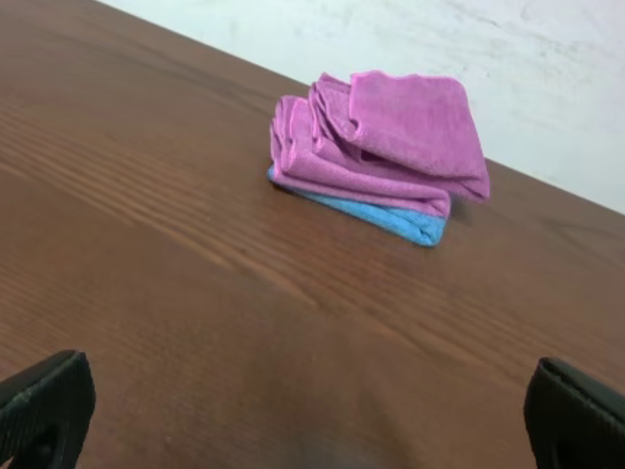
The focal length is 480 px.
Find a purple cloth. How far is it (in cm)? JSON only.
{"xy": [395, 131], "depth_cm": 37.3}
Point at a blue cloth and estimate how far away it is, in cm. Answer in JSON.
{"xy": [417, 226], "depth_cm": 40.2}
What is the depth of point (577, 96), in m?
0.56
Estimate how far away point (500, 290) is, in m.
0.39
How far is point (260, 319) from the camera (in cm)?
29.9
